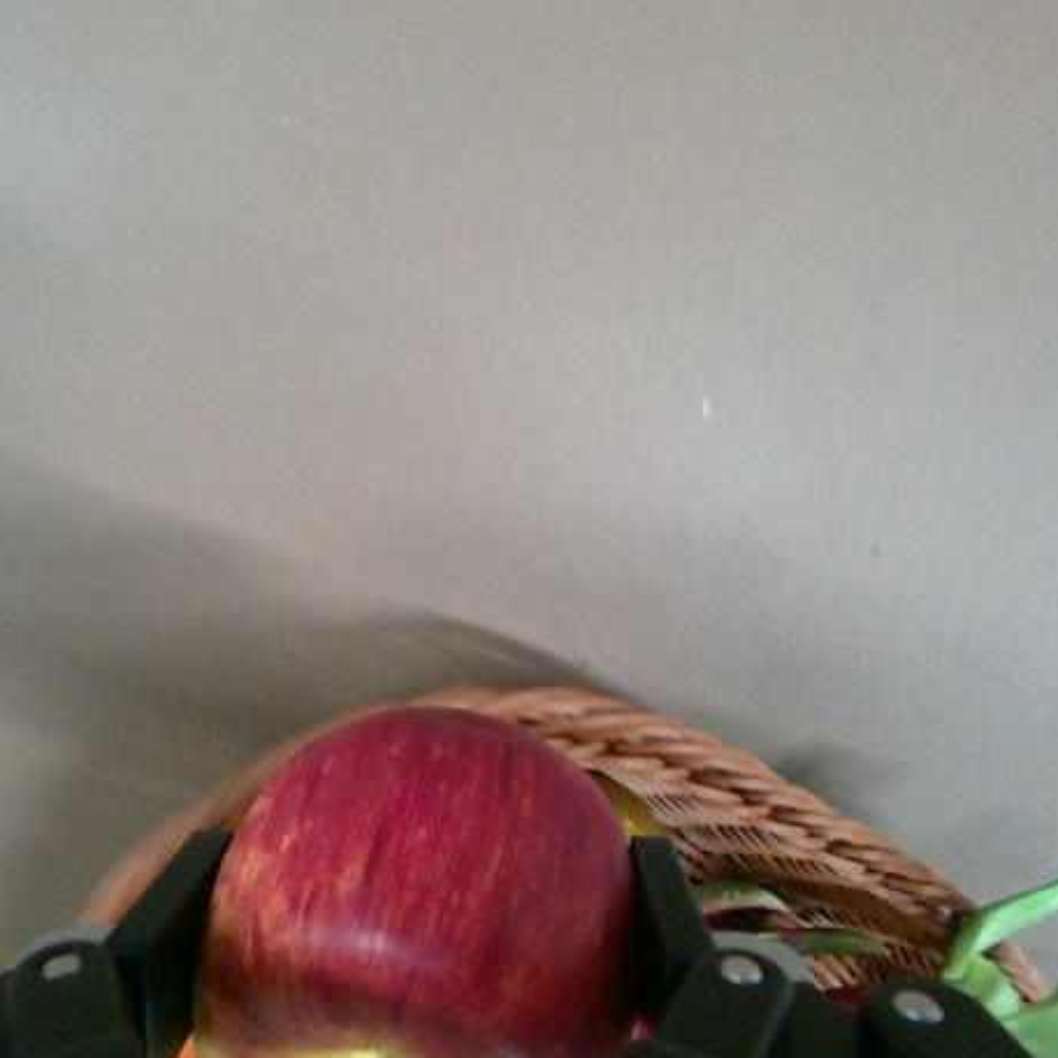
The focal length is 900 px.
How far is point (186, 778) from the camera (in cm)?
28.8
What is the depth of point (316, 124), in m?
0.252
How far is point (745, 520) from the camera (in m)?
0.303
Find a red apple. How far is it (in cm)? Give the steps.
Location: (411, 894)
Edges: (207, 910), (632, 910)
Span in pixels = 632 - 207 = 425 px
Physical span ≈ 6.2 cm
Depth = focal length × physical span / span in pixels = 900 × 6.2 / 425 = 13.1 cm
